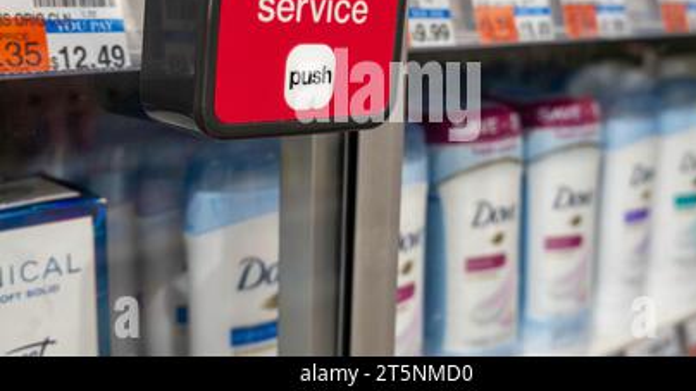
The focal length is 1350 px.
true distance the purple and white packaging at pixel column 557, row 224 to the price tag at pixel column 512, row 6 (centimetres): 15.7
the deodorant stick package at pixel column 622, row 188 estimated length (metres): 0.167
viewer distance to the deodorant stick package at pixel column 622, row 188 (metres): 0.843
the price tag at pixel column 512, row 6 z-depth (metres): 0.710
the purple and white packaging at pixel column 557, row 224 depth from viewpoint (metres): 0.801
